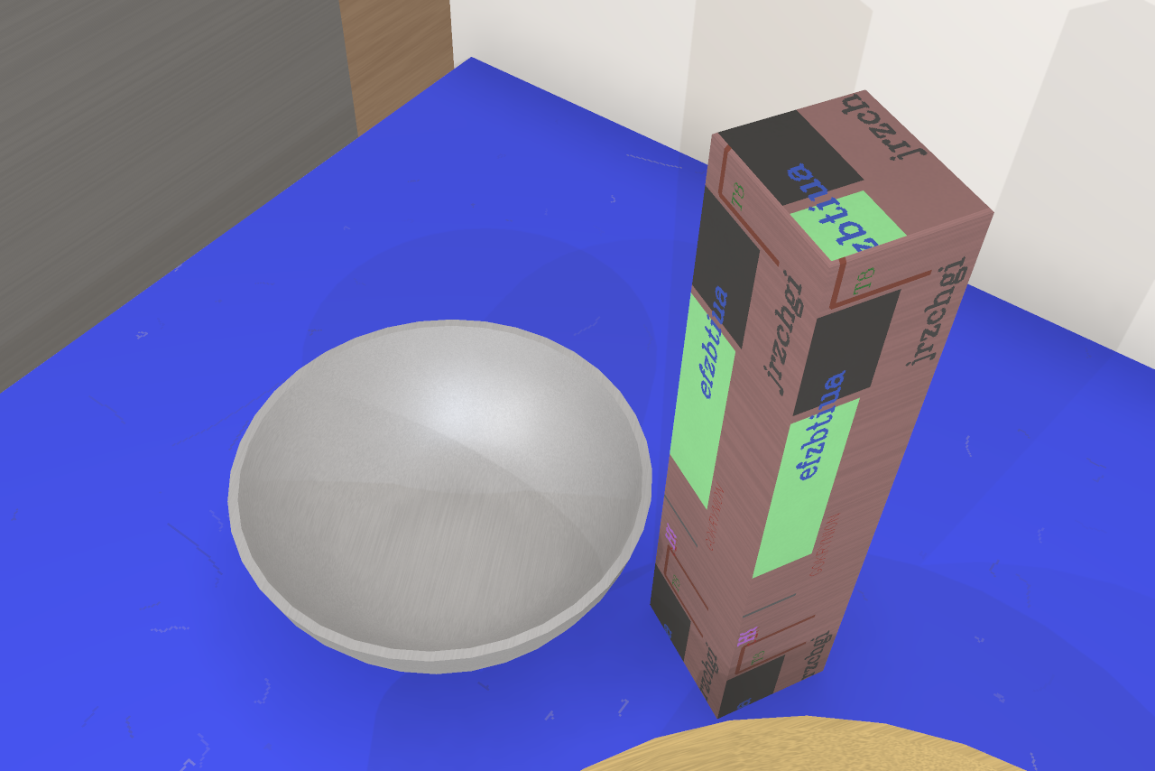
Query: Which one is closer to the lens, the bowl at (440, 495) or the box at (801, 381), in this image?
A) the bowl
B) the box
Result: B
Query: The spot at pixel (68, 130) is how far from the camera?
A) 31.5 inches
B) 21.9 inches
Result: B
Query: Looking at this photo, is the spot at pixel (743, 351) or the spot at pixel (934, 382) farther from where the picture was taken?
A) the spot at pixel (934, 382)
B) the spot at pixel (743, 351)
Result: A
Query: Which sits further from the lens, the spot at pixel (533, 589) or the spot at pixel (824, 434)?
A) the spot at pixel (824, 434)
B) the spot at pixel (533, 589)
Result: B
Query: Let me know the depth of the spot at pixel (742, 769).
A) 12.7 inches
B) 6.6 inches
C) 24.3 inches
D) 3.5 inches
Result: A
